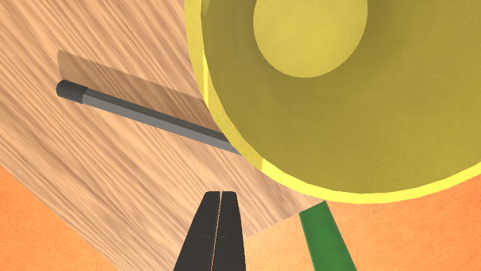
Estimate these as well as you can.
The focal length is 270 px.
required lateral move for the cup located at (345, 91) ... right
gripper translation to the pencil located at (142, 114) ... left 0.042 m; up 0.022 m; forward 0.035 m
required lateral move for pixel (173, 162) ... left
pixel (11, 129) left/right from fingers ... left 0.118 m
